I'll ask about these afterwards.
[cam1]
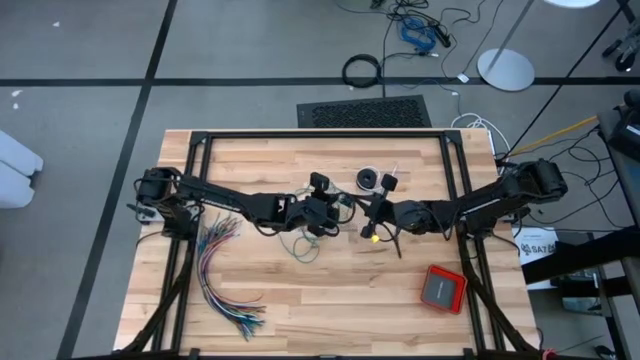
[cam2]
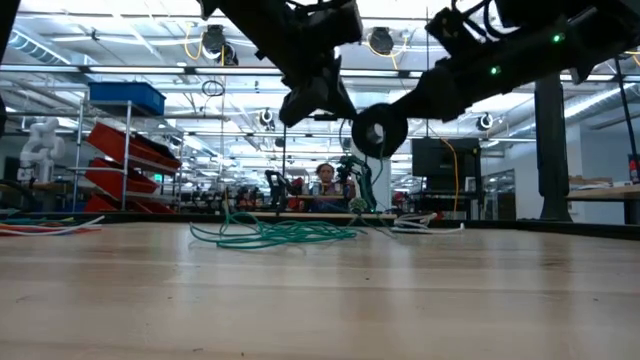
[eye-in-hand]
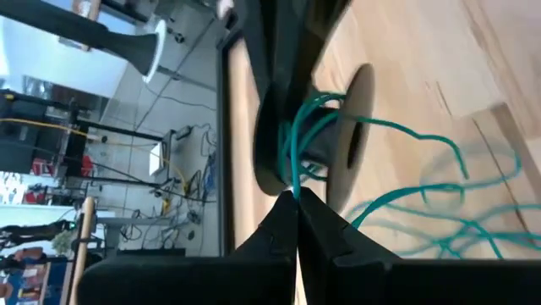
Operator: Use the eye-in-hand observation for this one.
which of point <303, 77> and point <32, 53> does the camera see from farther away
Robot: Point <32, 53>
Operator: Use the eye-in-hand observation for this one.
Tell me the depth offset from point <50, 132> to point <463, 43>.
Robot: About -1.876 meters
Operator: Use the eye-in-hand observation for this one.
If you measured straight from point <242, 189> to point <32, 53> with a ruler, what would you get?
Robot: About 5.690 meters
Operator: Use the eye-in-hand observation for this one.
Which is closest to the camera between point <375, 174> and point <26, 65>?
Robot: Point <375, 174>
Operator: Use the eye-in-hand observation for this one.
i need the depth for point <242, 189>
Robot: About 0.432 meters
